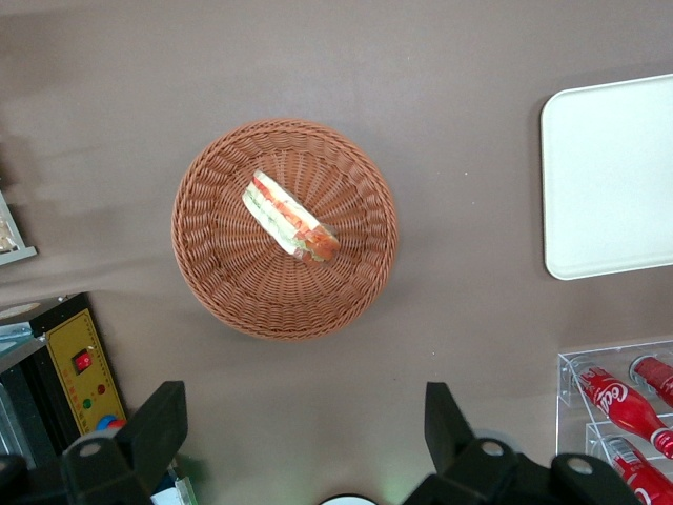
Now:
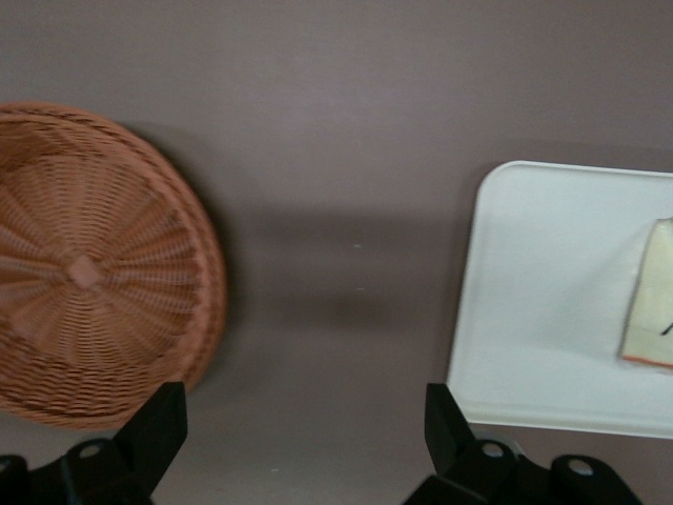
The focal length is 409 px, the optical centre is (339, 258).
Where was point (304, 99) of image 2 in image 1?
[416, 82]
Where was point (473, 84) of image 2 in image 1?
[524, 48]
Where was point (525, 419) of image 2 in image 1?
[603, 270]
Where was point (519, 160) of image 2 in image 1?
[564, 90]
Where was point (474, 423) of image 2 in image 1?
[568, 283]
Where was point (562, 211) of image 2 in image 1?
[598, 118]
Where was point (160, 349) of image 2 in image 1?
[346, 276]
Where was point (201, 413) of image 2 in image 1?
[375, 322]
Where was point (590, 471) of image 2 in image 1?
on the gripper
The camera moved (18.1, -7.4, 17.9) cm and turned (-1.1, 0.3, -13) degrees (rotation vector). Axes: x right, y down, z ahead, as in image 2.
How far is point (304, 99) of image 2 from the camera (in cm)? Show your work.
In image 1: (416, 82)
Lens distortion: small
With the camera's turn undone = (416, 82) rotated by (1.1, -0.3, 13) degrees = (453, 95)
Shift in x = 453 − 304 = 149 px
Pixels from centre = 453 − 339 = 114 px
Depth = (focal length × move right − pixels from centre × move ahead) / shift = (409 × 18.1 − 114 × 17.9) / 149 = (7402.9 − 2040.6) / 149 = 5362.3 / 149 = 36.0 cm
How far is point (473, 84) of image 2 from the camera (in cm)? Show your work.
In image 1: (524, 48)
Lens distortion: small
With the camera's turn undone = (524, 48) rotated by (1.1, -0.3, 13) degrees = (567, 86)
Shift in x = 567 − 473 = 94 px
Pixels from centre = 567 − 339 = 228 px
Depth = (focal length × move right − pixels from centre × move ahead) / shift = (409 × 18.1 − 228 × 17.9) / 94 = (7402.9 − 4081.2) / 94 = 3321.7 / 94 = 35.3 cm
